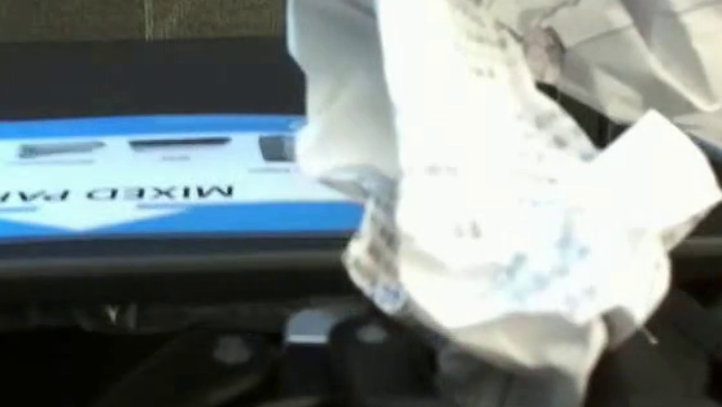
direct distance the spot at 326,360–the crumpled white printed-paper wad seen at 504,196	3.1cm
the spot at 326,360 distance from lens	12.4cm
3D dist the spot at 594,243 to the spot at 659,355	1.7cm
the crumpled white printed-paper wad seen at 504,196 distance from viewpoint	12.6cm
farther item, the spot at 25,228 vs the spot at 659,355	The spot at 25,228
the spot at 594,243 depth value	12.5cm
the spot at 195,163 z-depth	50.4cm
